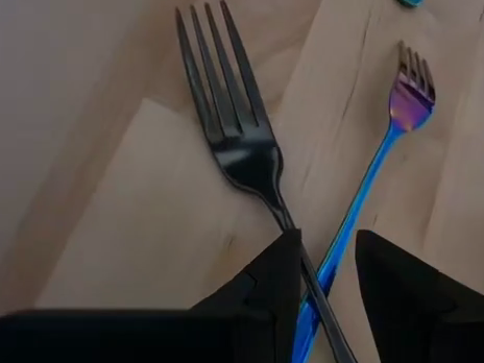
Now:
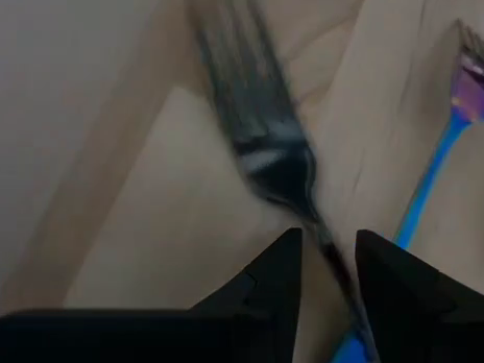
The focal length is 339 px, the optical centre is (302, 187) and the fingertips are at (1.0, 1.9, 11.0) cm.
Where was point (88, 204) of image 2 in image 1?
[67, 201]
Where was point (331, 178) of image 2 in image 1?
[287, 176]
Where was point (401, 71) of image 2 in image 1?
[346, 85]
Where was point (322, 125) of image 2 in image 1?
[277, 131]
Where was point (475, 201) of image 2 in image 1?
[410, 196]
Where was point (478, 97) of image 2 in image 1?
[412, 109]
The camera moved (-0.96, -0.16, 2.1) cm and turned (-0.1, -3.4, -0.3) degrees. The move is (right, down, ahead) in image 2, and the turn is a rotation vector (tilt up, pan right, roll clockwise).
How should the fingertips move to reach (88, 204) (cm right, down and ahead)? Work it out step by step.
In image 1: (67, 201)
Lens distortion: small
Corrected for the turn = (67, 201) rotated by (0.1, 3.4, 0.3) degrees = (96, 199)
Parallax in x = 96 − 88 = 8 px, too small to triangulate
Depth ≈ 9.2 cm
Right of the camera = (x − centre x) × depth / focal length = (88 − 302) × 9.2 / 339 = -5.8 cm
Down from the camera = (y − centre y) × depth / focal length = (204 − 187) × 9.2 / 339 = 0.5 cm
From the fingertips = (right, down, depth) − fingertips = (-5.8, 0.5, 9.2) − (1.0, 1.9, 11.0) = (-6.8, -1.4, -1.8) cm
Between the fingers? no
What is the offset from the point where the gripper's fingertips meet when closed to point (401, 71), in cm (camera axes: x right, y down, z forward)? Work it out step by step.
In image 1: (346, 85)
Lens distortion: small
Corrected for the turn = (346, 85) rotated by (0.1, 3.4, 0.3) degrees = (367, 84)
Parallax in x = 367 − 401 = -34 px
Pixels from centre = 367 − 302 = 65 px
Depth = (focal length × move right − pixels from centre × move ahead) / parallax = (339 × (-0.96) − 65 × 2.1) / (-34) = (-325.44 − 136.5) / (-34) = -461.94 / (-34) = 13.6 cm
Right of the camera = (x − centre x) × depth / focal length = (401 − 302) × 13.6 / 339 = 4.0 cm
Down from the camera = (y − centre y) × depth / focal length = (71 − 187) × 13.6 / 339 = -4.7 cm
From the fingertips = (right, down, depth) − fingertips = (4.0, -4.7, 13.6) − (1.0, 1.9, 11.0) = (3.0, -6.6, 2.6) cm
Between the fingers? no
